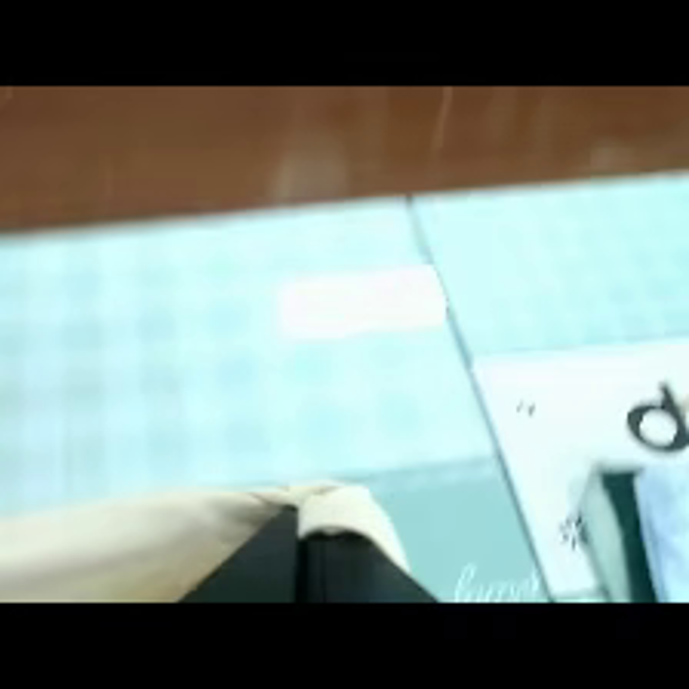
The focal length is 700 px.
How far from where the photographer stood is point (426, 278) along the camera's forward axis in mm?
852

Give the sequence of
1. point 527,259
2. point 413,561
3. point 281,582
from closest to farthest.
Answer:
1. point 281,582
2. point 413,561
3. point 527,259

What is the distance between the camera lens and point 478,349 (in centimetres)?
79.5

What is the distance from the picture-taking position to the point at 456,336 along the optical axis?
2.640 feet

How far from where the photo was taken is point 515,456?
71.8 cm

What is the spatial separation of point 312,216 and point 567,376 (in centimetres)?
37.1

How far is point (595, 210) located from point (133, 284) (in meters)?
0.60

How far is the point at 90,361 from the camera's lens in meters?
0.77

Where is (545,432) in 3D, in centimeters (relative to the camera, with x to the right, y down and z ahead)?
(25.7, 5.1, 73.4)

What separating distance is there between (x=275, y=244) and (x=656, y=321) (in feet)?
1.51

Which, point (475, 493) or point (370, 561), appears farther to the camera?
point (475, 493)

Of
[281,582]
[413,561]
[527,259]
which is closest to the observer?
[281,582]

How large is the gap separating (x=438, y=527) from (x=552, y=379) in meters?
0.22

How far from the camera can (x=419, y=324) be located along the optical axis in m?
0.81

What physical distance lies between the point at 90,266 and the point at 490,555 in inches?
22.07

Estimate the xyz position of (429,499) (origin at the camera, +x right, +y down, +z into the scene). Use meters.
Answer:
(0.127, 0.115, 0.691)

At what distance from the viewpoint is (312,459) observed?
2.335 ft

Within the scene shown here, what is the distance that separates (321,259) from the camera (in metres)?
0.86

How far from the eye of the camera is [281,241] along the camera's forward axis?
2.889 ft

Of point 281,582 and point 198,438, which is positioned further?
point 198,438

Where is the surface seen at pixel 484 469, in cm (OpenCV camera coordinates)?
(18.7, 8.7, 71.1)

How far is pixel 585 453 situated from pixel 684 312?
24.8cm
